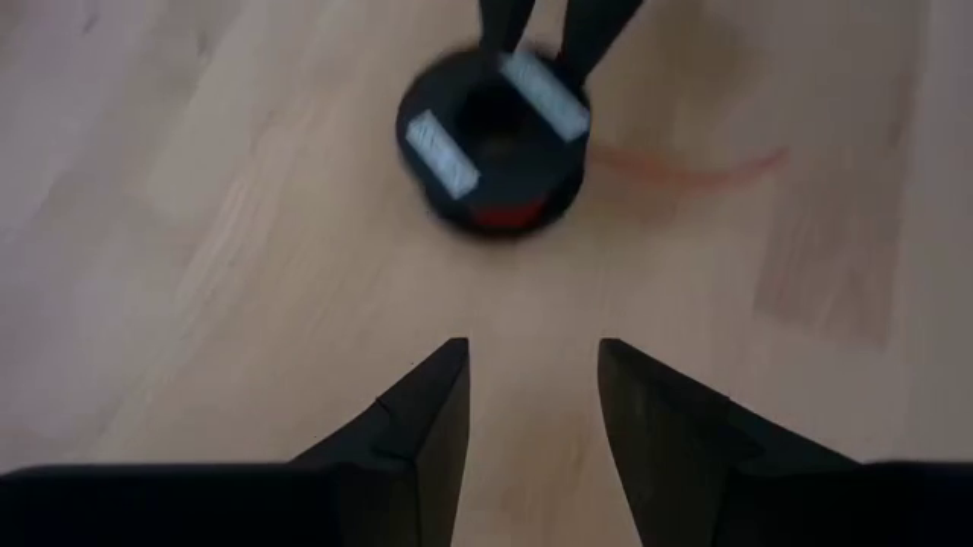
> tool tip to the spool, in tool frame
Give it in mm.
Looks like 9 mm to the left, 43 mm up and 80 mm forward.
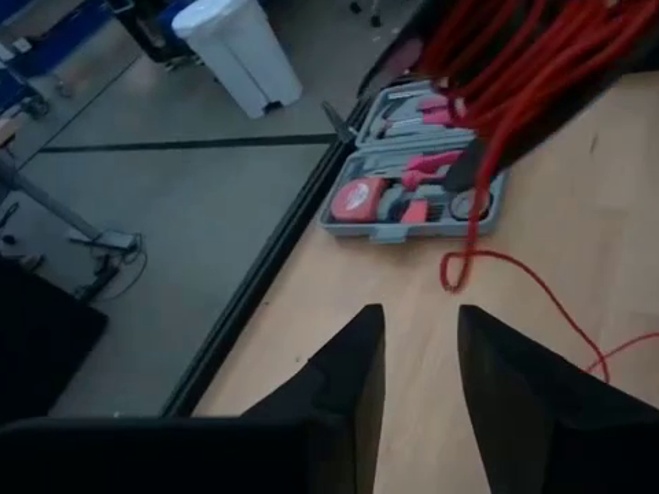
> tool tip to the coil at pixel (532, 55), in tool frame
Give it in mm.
Looks like 22 mm to the right, 62 mm up and 7 mm forward.
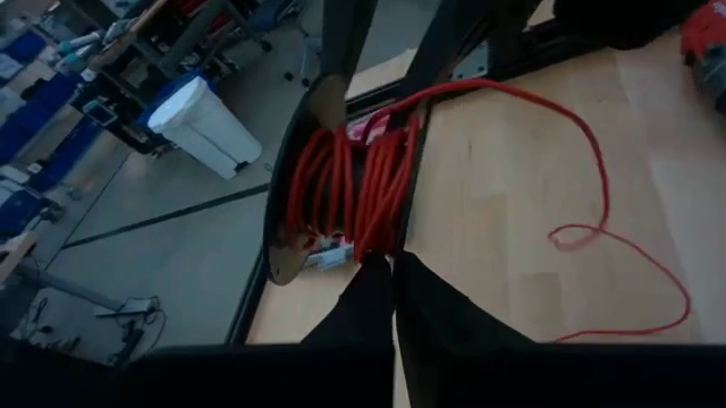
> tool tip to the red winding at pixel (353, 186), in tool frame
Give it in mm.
Looks like 14 mm to the left, 23 mm up and 10 mm forward.
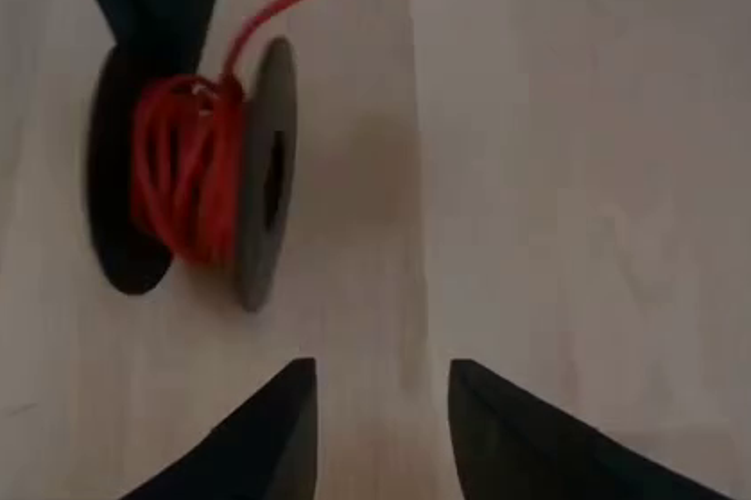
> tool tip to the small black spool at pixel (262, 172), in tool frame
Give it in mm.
Looks like 28 mm to the left, 32 mm up and 50 mm forward.
